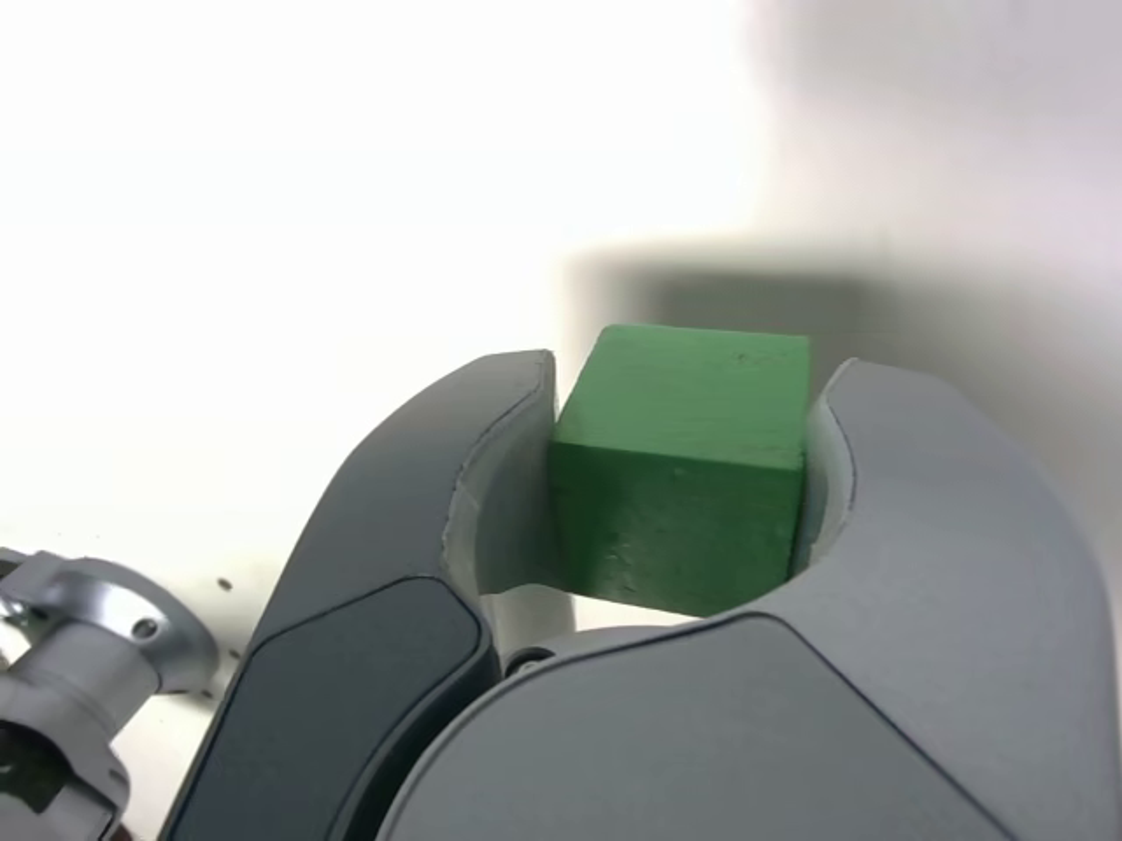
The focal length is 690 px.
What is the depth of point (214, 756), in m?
0.061
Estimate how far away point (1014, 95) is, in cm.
14.2
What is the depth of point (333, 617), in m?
0.071
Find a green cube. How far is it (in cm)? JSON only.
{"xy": [675, 451], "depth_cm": 10.1}
